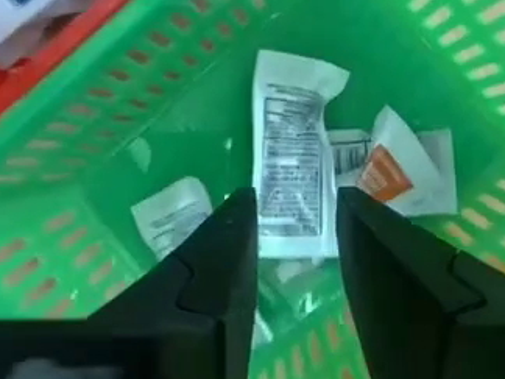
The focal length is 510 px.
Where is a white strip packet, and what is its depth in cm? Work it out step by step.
Pixel: (295, 155)
Edges: (288, 259), (302, 57)
Apparent span = √((302 − 288)² + (259 − 57)²) = 202 px
True span ≈ 6.2 cm
Depth = focal length × true span ÷ apparent span = 510 × 6.2 ÷ 202 = 15.7 cm
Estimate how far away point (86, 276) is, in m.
0.155
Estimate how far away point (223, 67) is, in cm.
16.9
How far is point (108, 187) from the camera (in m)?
0.173
